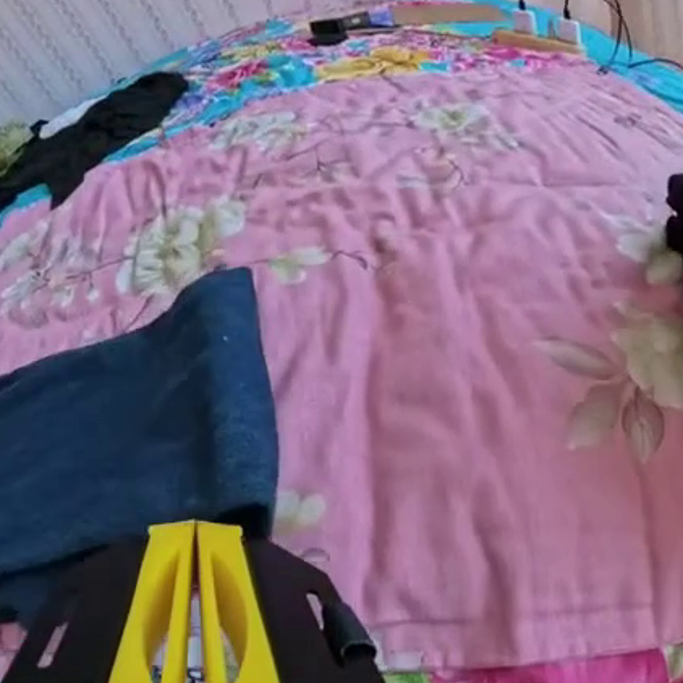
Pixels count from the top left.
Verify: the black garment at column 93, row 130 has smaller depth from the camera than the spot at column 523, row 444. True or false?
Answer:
false
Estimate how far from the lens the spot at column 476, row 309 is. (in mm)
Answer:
335
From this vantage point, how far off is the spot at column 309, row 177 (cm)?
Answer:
53.8
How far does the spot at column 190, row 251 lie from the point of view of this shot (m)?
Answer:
0.497
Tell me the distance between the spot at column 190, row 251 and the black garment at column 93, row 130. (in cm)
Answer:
74.0
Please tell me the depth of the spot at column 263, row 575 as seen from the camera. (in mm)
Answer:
87
